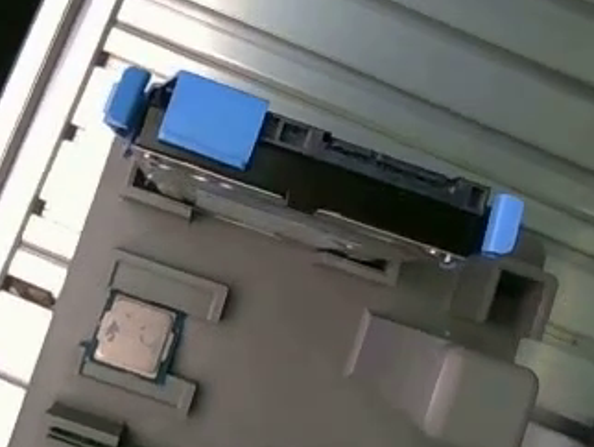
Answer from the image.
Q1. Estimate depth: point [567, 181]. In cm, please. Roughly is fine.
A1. 38

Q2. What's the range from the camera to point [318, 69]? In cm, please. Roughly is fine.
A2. 37

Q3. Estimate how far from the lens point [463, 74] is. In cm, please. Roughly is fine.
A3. 38

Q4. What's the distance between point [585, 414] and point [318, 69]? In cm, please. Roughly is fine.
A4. 22

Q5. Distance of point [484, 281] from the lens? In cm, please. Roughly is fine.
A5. 33

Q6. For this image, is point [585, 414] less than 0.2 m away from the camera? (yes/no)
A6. no

